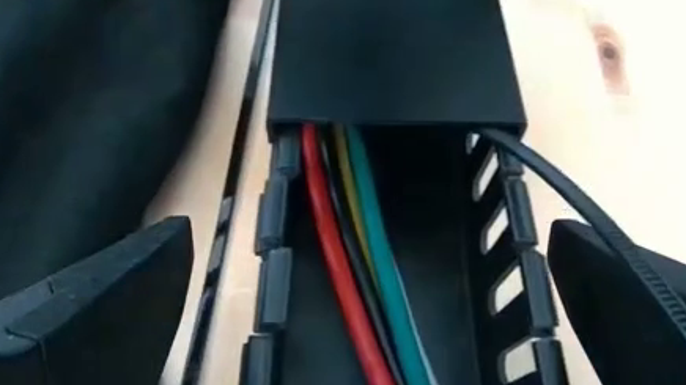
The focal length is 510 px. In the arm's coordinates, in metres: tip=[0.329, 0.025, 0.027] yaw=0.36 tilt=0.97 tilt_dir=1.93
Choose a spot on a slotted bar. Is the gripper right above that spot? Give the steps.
Slotted bar: pixel (390, 343)
Spot straight below the gripper: (377, 255)
Offset right in the image ≈ 0.002 m
Offset up in the image ≈ -0.017 m
Image right, in the arm's axes = (cos(yaw), sin(yaw)) = (cos(0.36), sin(0.36)) = (0.936, 0.352)
Image up, in the arm's axes = (-sin(yaw), cos(yaw)) = (-0.352, 0.936)
Move = offset right × image right + offset up × image up = 0.002 × (0.936, 0.352) + (-0.017) × (-0.352, 0.936) = (0.008, -0.015) m
New position = tip + move = (0.329, 0.025) + (0.008, -0.015) = (0.337, 0.010) m
Length of the move = √(0.008² + (-0.015)²) = 0.017 m
Lined up (within 0.02 m)? 0.017 < 0.02, so yes
